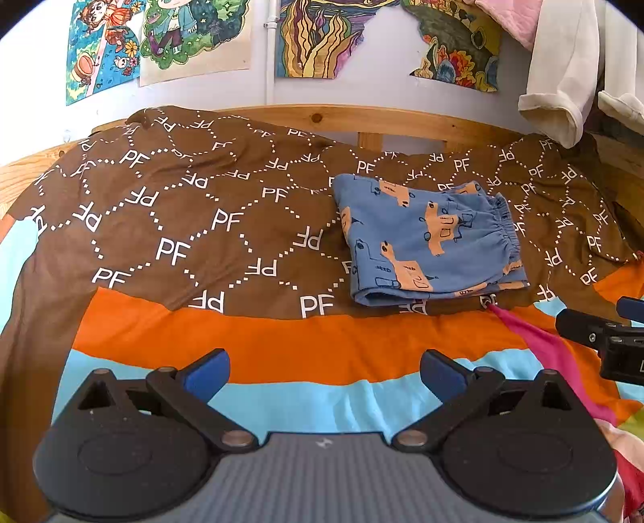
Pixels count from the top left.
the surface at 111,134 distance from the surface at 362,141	450 mm
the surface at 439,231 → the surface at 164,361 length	303 mm
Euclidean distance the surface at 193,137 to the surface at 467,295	423 mm
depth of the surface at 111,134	302 mm
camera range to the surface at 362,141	546 mm
